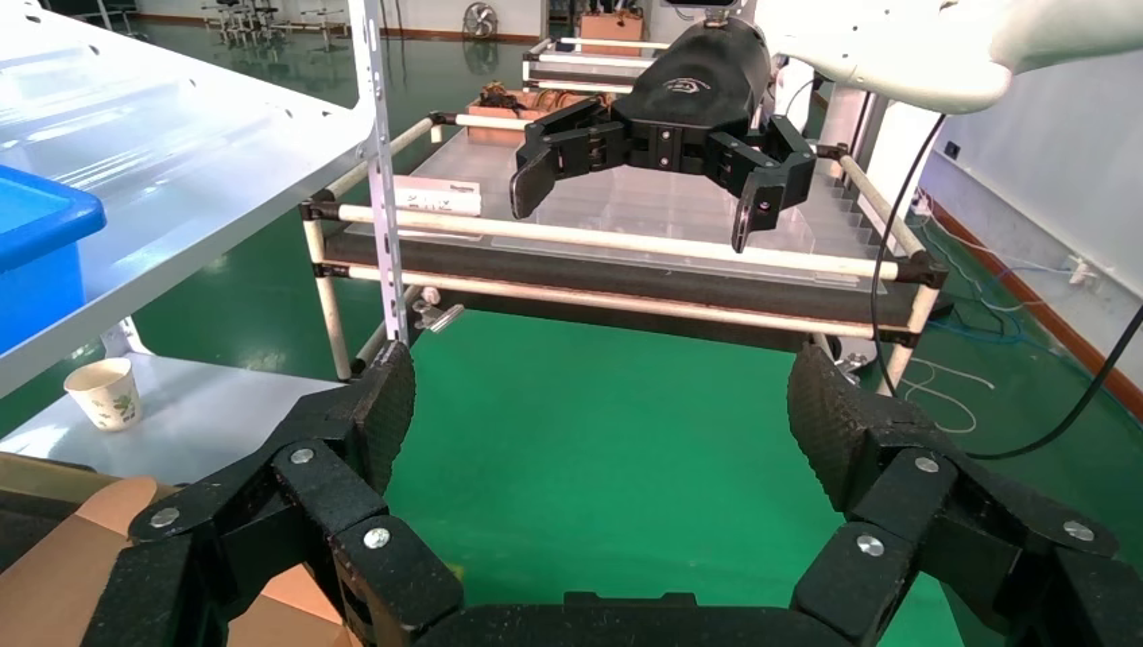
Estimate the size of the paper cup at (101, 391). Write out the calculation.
Real size ≈ 9.3 cm
Edge pixels: (94, 363), (111, 430)
Apparent size = sqrt((111 - 94)^2 + (430 - 363)^2) = 69 px
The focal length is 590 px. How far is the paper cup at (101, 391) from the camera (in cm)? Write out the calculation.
Distance from the camera = focal length * real size / apparent size = 590 * 9.3 / 69 = 79.5 cm
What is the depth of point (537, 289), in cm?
102.2
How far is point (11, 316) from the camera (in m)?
0.291
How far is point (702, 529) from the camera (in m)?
0.553
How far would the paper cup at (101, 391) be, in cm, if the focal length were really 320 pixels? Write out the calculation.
Distance from the camera = focal length * real size / apparent size = 320 * 9.3 / 69 = 43.1 cm
